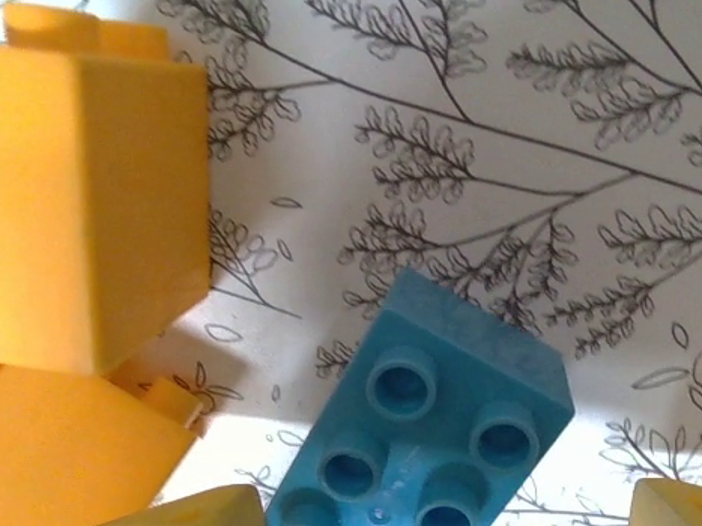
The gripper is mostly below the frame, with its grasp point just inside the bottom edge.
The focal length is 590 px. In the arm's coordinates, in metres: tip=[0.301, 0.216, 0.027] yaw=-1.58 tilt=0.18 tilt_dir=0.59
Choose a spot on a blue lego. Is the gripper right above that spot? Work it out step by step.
Blue lego: pixel (451, 402)
Where the gripper would land: (447, 508)
Gap right in the picture ≈ 0.001 m
Gap up in the picture ≈ 0.021 m
Picture right, in the arm's axes = (cos(yaw), sin(yaw)) = (cos(-1.58), sin(-1.58)) = (-0.009, -1.000)
Picture up, in the arm's axes = (-sin(yaw), cos(yaw)) = (1.000, -0.009)
Move = gap right × picture right + gap up × picture up = 0.001 × (-0.009, -1.000) + 0.021 × (1.000, -0.009) = (0.021, -0.001) m
Target = tip + move = (0.301, 0.216) + (0.021, -0.001) = (0.322, 0.215) m
Length of the move = √(0.021² + (-0.001)²) = 0.021 m
Lined up (within 0.02 m)? 0.021 ≥ 0.02, so no
